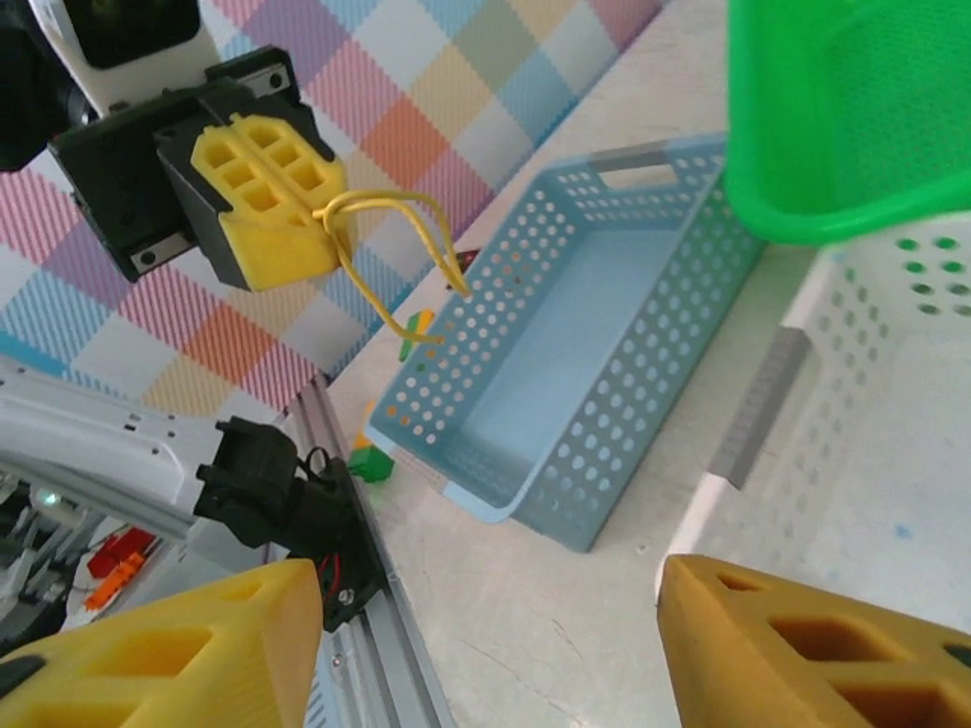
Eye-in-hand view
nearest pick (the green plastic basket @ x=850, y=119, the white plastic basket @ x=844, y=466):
the white plastic basket
